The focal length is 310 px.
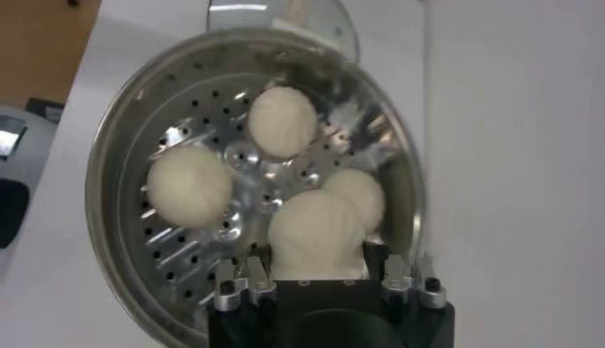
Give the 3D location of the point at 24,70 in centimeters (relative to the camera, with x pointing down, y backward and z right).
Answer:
(-36.8, -104.1, -94.8)

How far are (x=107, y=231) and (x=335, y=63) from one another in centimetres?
25.3

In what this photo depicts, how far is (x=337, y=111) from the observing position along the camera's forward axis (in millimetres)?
362

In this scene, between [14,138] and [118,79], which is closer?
[118,79]

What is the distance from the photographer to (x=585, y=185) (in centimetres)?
36.1

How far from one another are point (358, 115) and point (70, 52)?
4.038ft

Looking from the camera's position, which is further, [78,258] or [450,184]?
[450,184]

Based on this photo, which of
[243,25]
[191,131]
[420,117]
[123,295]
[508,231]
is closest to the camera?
[123,295]

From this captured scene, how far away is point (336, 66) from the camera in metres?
0.322

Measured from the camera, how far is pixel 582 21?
15.88 inches

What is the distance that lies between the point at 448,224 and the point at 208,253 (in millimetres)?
415

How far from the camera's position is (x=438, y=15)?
2.212 feet

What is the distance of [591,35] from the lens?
0.390 metres

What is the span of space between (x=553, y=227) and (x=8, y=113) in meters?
1.211

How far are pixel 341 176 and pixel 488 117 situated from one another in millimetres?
323

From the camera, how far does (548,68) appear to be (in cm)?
43.0

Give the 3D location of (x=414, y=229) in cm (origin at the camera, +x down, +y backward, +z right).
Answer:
(5.0, -31.7, 11.2)

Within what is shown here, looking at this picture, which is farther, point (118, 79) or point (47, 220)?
point (118, 79)

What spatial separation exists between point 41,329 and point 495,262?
589 millimetres

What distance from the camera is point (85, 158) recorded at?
16.31 inches

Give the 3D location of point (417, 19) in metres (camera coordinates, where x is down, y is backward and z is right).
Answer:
(-0.358, -0.692, 0.251)

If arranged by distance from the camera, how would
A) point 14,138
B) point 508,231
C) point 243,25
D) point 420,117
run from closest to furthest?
point 508,231 → point 243,25 → point 420,117 → point 14,138

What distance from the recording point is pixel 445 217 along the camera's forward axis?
546mm
